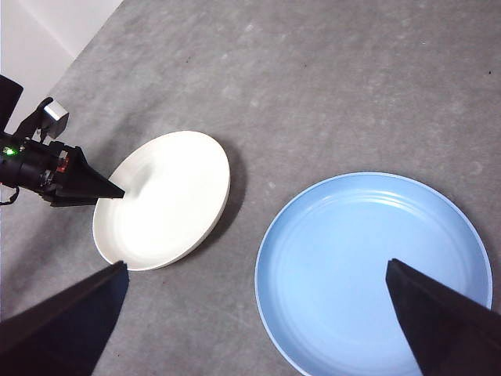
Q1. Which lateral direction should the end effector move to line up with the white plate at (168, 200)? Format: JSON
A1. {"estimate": "left"}

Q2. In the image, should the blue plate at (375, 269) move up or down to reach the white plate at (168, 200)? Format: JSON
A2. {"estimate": "up"}

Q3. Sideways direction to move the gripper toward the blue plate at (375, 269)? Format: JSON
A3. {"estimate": "right"}

